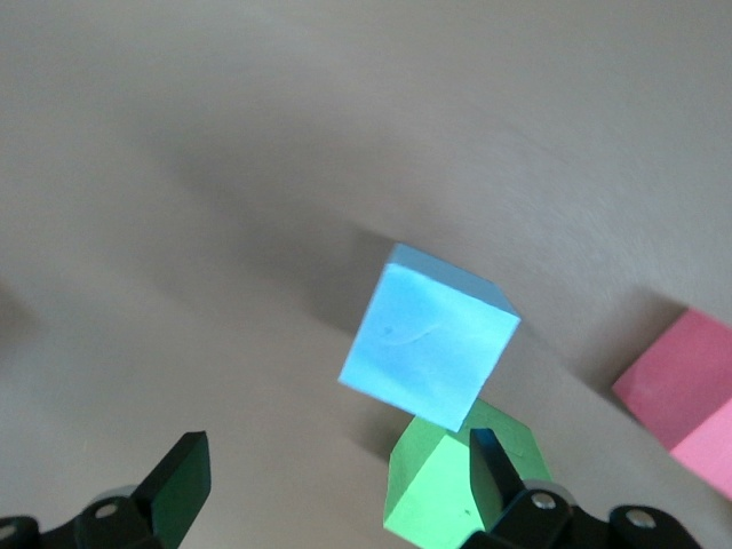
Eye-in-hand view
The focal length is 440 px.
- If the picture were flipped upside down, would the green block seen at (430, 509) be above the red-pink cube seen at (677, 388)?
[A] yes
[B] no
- [A]
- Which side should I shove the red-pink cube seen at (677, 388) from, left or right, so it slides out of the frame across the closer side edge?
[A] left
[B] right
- [A]
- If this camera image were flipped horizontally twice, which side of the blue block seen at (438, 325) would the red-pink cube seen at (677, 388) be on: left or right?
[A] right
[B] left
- [A]
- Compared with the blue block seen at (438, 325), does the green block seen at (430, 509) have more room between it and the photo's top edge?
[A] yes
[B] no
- [A]
